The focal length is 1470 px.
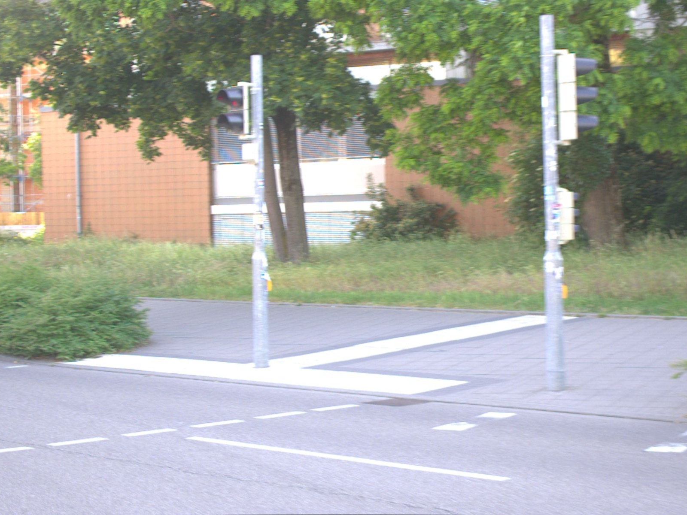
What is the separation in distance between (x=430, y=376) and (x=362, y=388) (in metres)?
0.99

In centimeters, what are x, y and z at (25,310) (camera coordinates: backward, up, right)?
(-1920, -70, -415)

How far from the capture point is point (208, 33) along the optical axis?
2526 centimetres

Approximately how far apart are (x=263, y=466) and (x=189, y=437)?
1781 mm

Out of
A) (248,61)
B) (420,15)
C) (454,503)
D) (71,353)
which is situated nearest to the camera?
(454,503)

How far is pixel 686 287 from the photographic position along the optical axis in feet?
68.5

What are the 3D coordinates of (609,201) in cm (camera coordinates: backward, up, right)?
(-2747, 103, 495)

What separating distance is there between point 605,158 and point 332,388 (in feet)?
45.3

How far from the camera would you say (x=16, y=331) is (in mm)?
18826

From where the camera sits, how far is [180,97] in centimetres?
2862

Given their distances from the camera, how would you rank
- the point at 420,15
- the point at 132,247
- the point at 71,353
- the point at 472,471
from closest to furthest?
the point at 472,471 → the point at 71,353 → the point at 420,15 → the point at 132,247

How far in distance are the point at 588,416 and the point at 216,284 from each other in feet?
53.1

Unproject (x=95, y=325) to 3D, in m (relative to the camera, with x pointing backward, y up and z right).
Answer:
(-18.70, -0.86, -3.15)

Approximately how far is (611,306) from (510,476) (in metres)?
11.8

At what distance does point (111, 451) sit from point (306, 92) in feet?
43.4

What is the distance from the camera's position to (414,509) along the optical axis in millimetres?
8497

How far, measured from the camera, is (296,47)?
23.7 meters

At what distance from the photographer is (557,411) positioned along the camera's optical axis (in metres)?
12.8

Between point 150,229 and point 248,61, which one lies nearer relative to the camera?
point 248,61

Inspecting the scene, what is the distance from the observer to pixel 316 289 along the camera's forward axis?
84.9 feet

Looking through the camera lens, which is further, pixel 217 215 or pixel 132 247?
pixel 217 215

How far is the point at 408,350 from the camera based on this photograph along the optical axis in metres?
17.8
